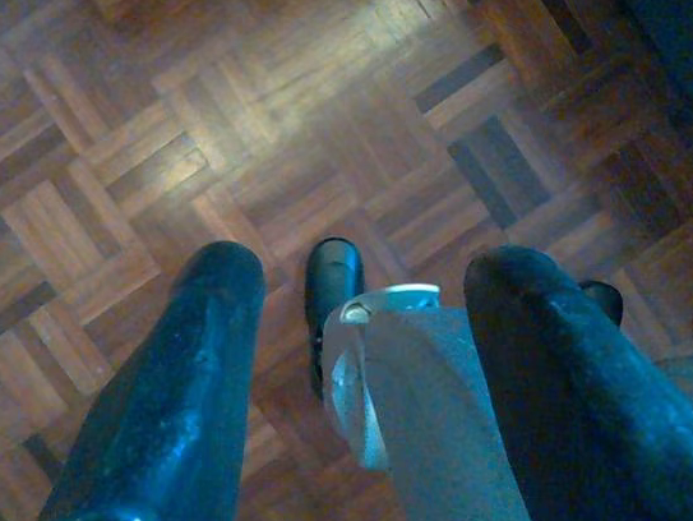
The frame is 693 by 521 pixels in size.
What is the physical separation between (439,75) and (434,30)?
5.8cm

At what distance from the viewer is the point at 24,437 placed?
648 millimetres

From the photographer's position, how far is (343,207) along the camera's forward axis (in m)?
0.654

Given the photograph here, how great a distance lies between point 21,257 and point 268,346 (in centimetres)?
33.6

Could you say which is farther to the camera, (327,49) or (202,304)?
(327,49)

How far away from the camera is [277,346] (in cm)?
65.7

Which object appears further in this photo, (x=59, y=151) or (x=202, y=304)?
(x=59, y=151)

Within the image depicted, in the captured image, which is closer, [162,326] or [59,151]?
[162,326]

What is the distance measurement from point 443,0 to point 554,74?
169 mm

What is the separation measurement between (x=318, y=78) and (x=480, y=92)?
0.677 feet

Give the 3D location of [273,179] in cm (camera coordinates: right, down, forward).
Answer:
(-9.3, -10.2, 64.5)

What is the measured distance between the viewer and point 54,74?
0.624 metres

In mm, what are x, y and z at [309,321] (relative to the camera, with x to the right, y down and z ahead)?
(-47, 75, 639)

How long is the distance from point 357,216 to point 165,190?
246 mm

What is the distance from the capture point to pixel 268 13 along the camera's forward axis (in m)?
0.627

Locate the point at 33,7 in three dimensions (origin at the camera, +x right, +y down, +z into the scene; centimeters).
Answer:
(-39.4, -31.9, 61.7)

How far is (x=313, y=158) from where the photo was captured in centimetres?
64.7

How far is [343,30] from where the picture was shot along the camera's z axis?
2.082 ft

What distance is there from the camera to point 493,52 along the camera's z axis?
647mm

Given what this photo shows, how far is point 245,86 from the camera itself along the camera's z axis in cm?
63.3

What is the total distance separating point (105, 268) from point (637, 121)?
70.2 cm
